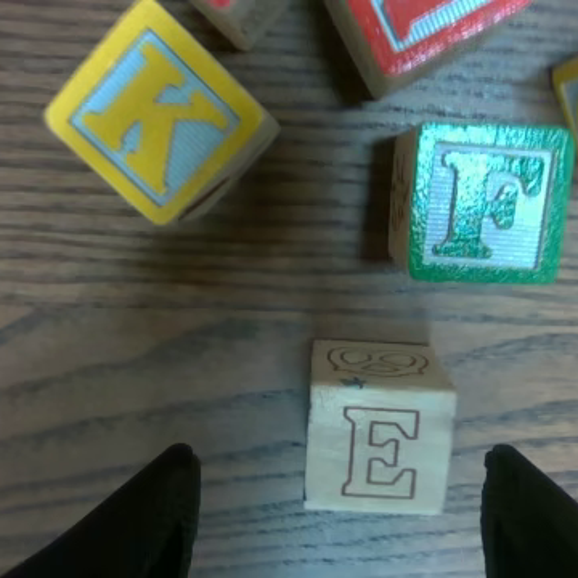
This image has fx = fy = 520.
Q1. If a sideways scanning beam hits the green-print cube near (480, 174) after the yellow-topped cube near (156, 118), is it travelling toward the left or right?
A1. right

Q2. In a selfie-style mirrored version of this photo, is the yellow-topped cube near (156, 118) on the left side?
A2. no

